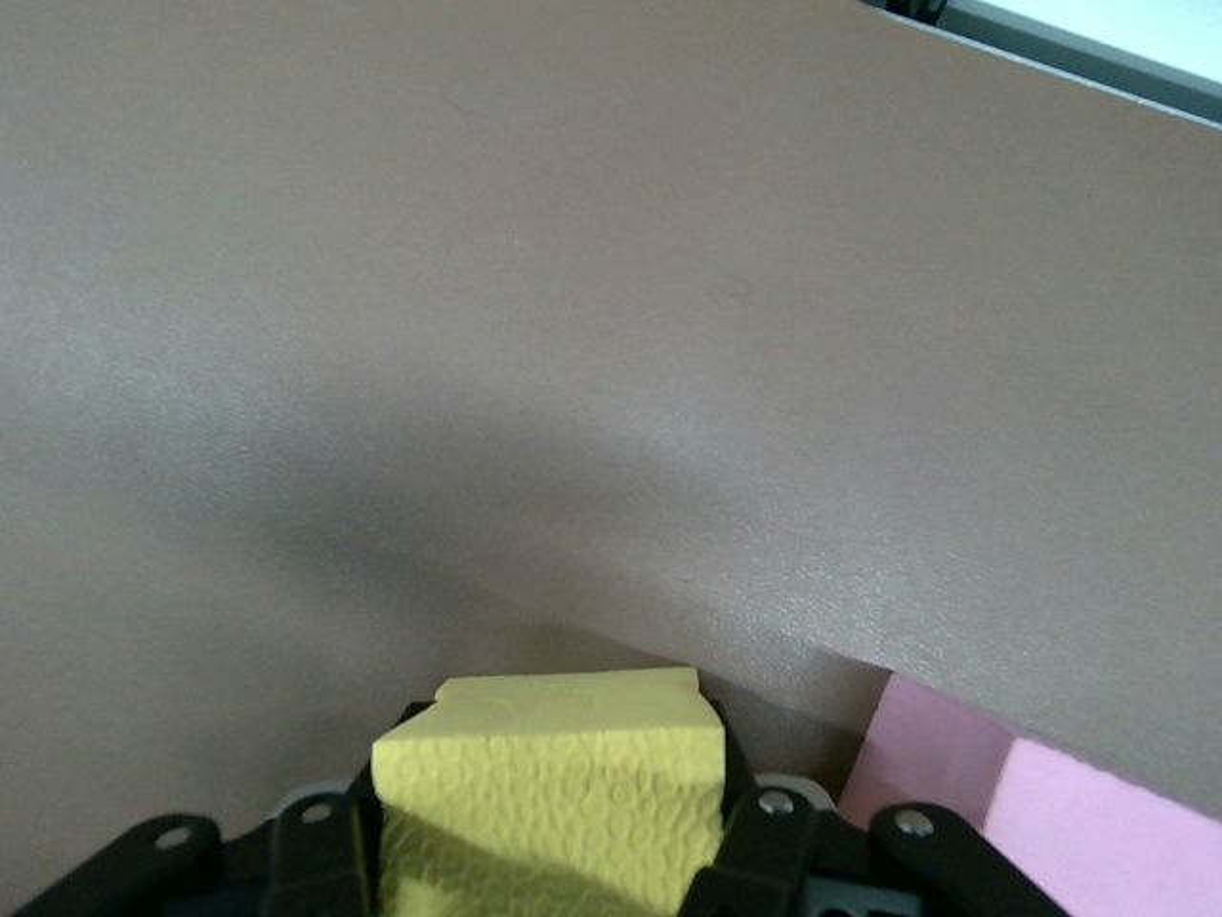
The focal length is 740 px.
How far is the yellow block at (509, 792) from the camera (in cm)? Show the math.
Real size ≈ 5.6 cm
Opposite edges: (377, 792), (722, 792)
Apparent size = 722 − 377 = 345 px
Depth = focal length × real size / apparent size = 740 × 5.6 / 345 = 12.0 cm
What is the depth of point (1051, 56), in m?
0.203
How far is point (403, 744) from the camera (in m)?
0.118
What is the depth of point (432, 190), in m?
0.193
